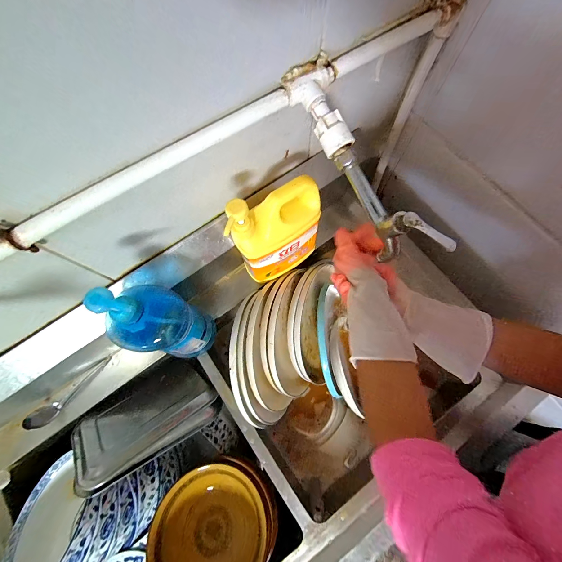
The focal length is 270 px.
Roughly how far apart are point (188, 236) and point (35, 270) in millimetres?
209

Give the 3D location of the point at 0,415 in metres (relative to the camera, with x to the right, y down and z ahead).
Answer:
(-0.541, 0.259, 0.518)

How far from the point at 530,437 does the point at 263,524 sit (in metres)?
0.558

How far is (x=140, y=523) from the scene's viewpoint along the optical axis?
1.684 ft

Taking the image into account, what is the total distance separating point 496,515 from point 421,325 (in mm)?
242

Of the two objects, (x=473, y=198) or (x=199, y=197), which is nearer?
(x=199, y=197)

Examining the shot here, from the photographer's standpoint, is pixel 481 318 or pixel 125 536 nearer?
pixel 481 318

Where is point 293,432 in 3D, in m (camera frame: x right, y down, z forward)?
(0.029, 0.361, 0.638)

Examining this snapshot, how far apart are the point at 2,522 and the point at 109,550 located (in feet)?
0.721

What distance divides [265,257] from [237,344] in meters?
0.176

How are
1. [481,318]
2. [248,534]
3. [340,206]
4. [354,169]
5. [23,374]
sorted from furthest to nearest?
[340,206], [248,534], [23,374], [481,318], [354,169]

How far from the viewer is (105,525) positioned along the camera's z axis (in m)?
0.462

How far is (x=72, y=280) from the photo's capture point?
1.294ft

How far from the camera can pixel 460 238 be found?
24.76 inches

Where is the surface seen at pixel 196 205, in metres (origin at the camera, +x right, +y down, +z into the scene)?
(-0.138, -0.123, 0.437)

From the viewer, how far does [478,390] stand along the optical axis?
1.851 feet

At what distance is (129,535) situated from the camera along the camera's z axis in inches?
19.84

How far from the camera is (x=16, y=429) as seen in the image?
0.535 m

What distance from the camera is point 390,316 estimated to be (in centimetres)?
39.4

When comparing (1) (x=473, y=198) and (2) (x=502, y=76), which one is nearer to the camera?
(2) (x=502, y=76)

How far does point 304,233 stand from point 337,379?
1.106 feet

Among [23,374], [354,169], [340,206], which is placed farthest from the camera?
[340,206]

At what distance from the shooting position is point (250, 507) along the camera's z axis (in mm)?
514
